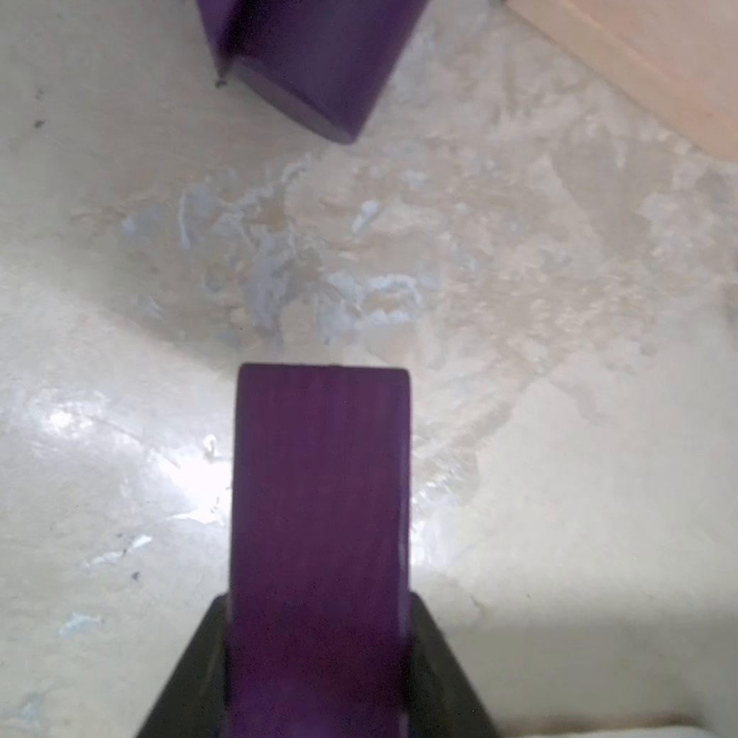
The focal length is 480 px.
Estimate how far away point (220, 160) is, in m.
0.11
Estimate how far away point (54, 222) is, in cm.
11.3
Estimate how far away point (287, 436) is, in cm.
7.8
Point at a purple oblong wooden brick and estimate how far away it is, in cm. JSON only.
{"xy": [319, 599], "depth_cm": 7.5}
